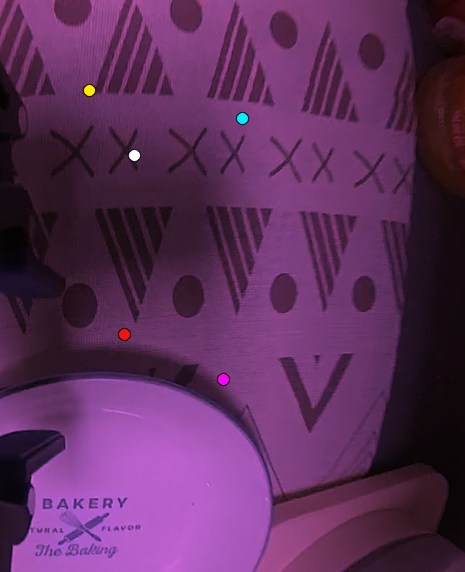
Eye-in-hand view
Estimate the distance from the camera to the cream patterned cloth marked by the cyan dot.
Somewhere near 19.9 cm.

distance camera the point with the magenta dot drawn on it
Looks like 21.9 cm.

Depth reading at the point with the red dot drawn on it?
It's roughly 19.6 cm from the lens.

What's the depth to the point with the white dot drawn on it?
That's 18.4 cm.

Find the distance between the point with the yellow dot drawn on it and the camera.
17.1 cm.

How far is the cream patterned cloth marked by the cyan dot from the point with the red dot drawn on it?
The distance is about 10.1 cm.

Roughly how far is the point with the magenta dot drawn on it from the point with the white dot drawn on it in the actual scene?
It's about 10.4 cm.

